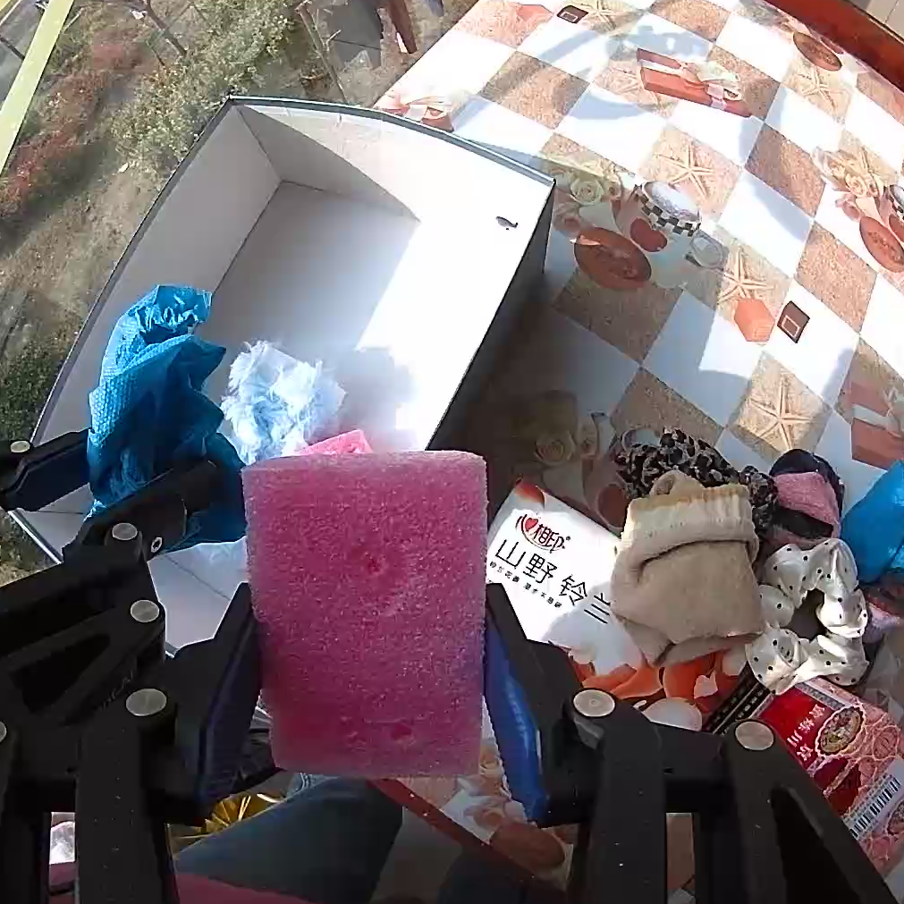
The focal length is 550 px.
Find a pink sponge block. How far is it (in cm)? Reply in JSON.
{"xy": [363, 548], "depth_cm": 10.4}
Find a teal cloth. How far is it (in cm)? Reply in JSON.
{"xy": [154, 419], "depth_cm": 16.4}
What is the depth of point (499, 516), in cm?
25.3
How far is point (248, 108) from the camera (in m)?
0.28
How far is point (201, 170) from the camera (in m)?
0.29
